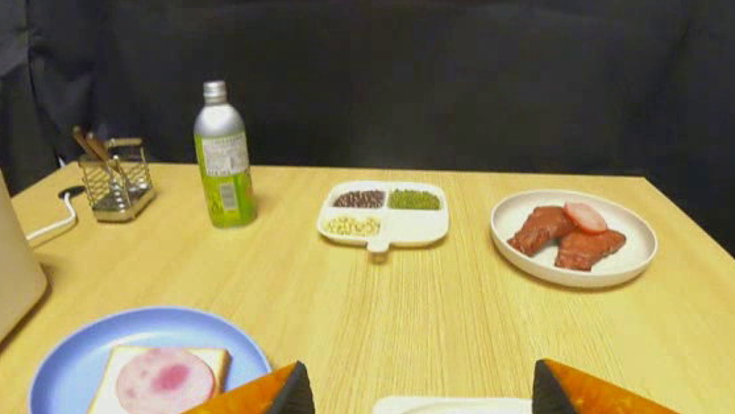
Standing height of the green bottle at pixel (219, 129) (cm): 18.3
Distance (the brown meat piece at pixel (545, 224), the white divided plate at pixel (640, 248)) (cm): 12.1
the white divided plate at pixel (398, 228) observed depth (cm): 50.1
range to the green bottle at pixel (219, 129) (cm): 44.8
